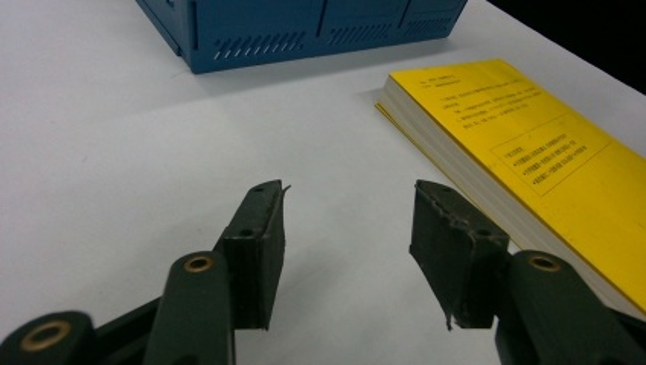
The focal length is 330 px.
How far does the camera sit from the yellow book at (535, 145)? 0.191 m
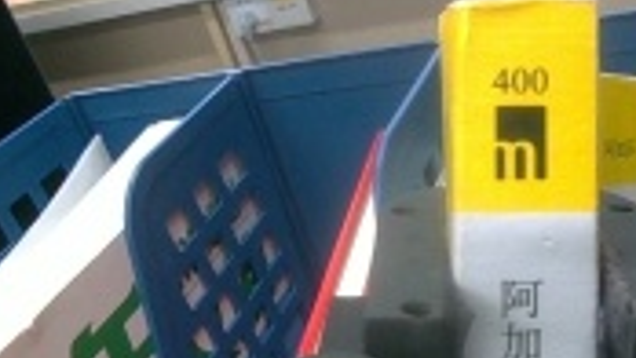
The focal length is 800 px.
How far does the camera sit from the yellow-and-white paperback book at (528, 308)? 0.083 m
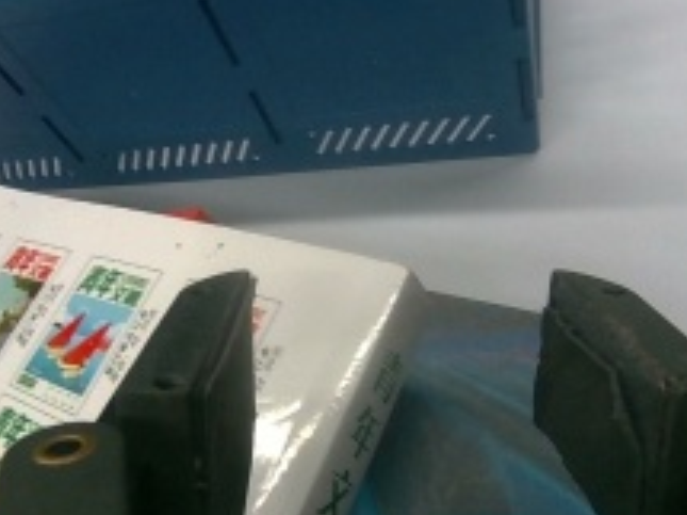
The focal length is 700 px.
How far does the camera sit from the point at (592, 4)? 0.262 m
